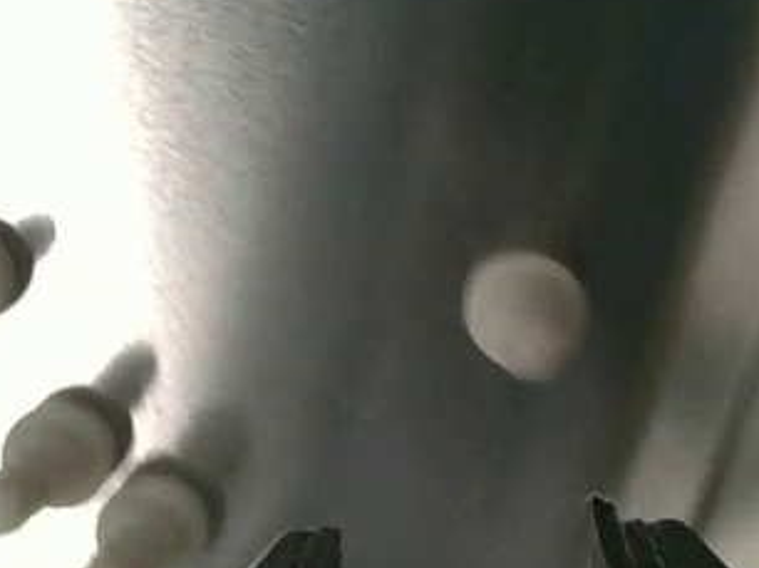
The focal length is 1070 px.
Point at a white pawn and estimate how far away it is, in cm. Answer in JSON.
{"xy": [68, 442], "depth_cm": 15.3}
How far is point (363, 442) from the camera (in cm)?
15.5
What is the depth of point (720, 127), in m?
0.149
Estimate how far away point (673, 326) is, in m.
0.152
